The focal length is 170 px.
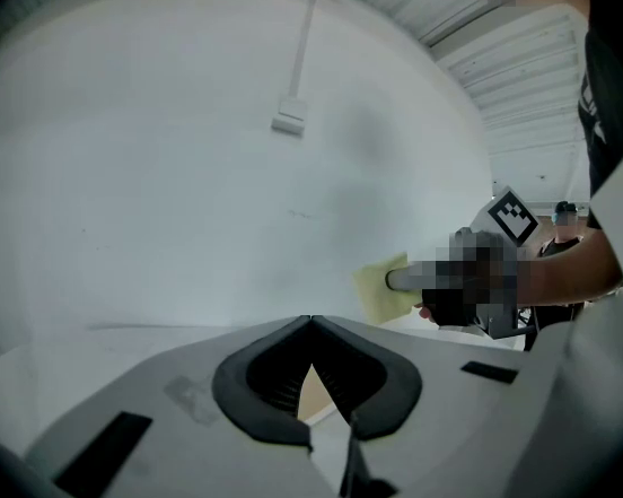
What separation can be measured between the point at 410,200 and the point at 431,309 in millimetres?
543

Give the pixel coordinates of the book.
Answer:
[314, 392]

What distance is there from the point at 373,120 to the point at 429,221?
488 millimetres

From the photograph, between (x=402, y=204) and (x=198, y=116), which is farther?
(x=402, y=204)

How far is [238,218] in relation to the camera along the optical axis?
0.376 metres

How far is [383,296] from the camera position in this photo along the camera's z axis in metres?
0.187

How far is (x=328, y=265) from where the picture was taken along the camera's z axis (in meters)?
0.488

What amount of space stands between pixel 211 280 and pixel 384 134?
71.7 centimetres

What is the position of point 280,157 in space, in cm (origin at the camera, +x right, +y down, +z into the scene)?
(-7.8, -23.2, 39.1)

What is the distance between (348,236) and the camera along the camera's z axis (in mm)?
500

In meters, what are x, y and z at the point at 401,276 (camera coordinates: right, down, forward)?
(0.102, 0.032, 0.183)

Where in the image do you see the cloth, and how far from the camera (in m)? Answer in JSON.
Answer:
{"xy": [382, 289], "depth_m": 0.190}

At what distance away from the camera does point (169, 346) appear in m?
0.273

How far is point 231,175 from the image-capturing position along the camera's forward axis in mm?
353

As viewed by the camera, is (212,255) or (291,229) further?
(291,229)

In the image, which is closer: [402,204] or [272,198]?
[272,198]

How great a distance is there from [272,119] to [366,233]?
1.378 ft

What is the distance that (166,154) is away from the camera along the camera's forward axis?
283 mm

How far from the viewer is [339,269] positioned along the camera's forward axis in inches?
19.76
